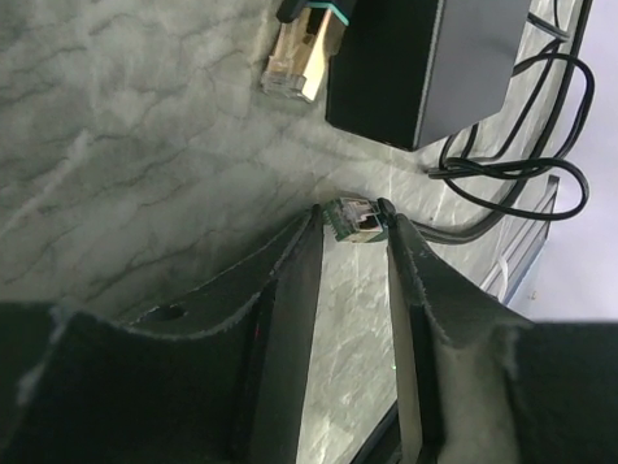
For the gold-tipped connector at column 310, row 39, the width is 12 mm.
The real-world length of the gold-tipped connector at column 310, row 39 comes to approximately 21 mm.
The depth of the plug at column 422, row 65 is 124 mm.
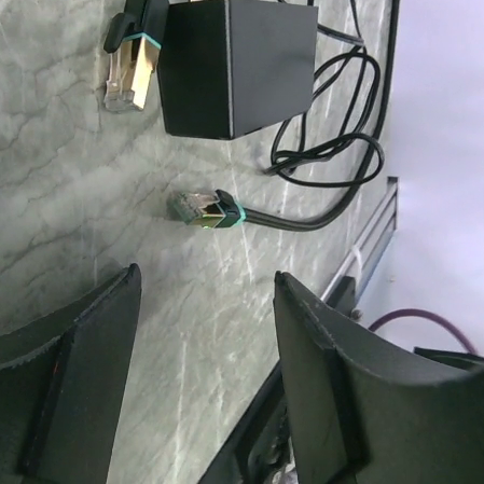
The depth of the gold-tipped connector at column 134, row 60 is 124 mm.
